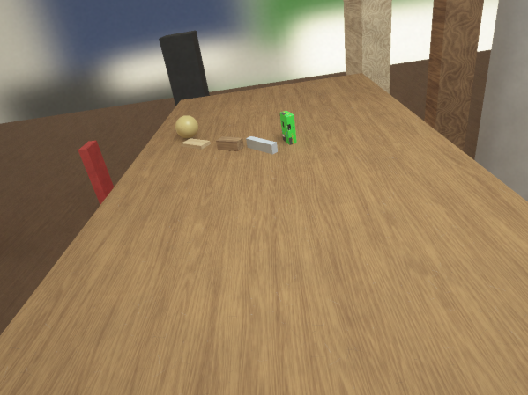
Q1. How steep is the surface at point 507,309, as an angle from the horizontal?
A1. about 0 deg

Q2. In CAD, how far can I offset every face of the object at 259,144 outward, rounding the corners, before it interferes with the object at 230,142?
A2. about 9 millimeters

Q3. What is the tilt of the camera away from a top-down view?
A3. about 60 deg

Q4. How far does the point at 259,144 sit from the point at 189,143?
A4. about 186 millimeters

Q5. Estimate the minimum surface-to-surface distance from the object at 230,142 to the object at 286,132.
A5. about 87 millimeters

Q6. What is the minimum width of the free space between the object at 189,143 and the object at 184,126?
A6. about 10 millimeters

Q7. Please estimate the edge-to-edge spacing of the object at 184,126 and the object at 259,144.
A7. about 167 millimeters

